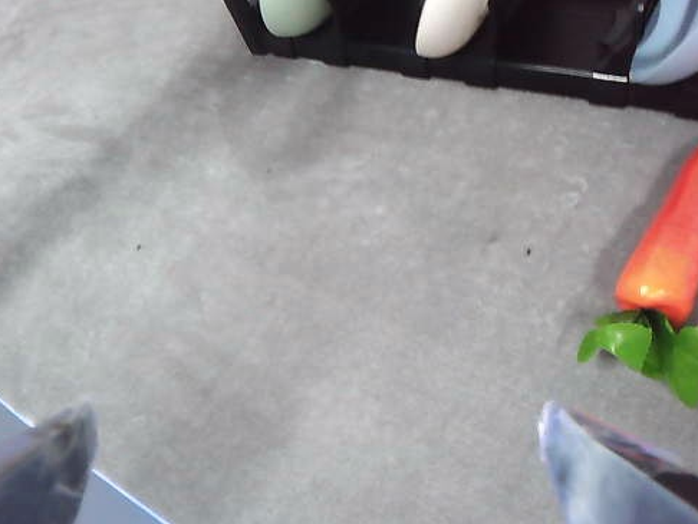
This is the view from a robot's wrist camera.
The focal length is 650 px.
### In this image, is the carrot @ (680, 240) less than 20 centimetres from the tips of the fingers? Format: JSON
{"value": false}

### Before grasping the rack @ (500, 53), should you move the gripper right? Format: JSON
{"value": true}

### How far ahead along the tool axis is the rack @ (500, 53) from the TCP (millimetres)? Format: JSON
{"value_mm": 396}

